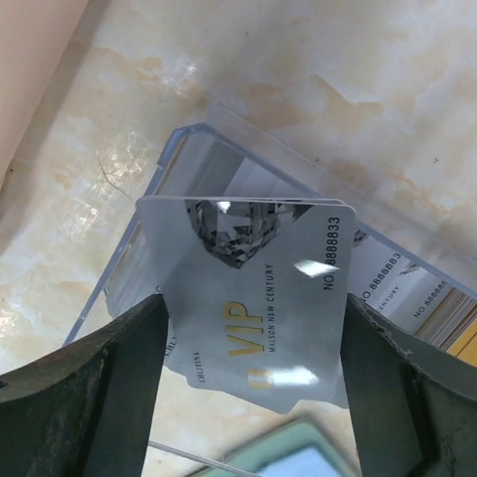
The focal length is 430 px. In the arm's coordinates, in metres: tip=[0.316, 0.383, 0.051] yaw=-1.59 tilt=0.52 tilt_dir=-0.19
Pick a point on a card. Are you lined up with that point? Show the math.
Card: pixel (248, 257)
Going straight down, the gripper lands at: (251, 300)
Gap right in the picture ≈ -0.002 m
Gap up in the picture ≈ 0.025 m
Picture right, in the arm's axes = (cos(yaw), sin(yaw)) = (cos(-1.59), sin(-1.59)) = (-0.019, -1.000)
Picture up, in the arm's axes = (-sin(yaw), cos(yaw)) = (1.000, -0.019)
Move = gap right * picture right + gap up * picture up = -0.002 * (-0.019, -1.000) + 0.025 * (1.000, -0.019) = (0.025, 0.002) m
New position = tip + move = (0.316, 0.383) + (0.025, 0.002) = (0.341, 0.385) m
Length of the move = sqrt(0.025^2 + 0.002^2) = 0.025 m
Lined up (within 0.02 m)? 0.025 >= 0.02, so no
